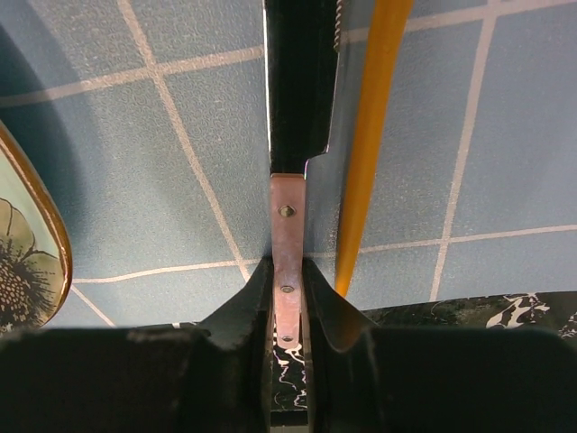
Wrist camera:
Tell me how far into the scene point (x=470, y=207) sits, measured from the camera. About 125 mm.
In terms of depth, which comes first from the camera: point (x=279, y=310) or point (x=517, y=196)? Point (x=517, y=196).
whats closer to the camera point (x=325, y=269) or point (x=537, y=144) Point (x=537, y=144).
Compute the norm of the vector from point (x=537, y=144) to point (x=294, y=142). About 74 mm.
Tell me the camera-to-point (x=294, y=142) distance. About 101 mm.
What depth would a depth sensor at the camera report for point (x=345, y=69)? About 88 mm.
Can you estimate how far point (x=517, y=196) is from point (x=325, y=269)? About 76 mm.
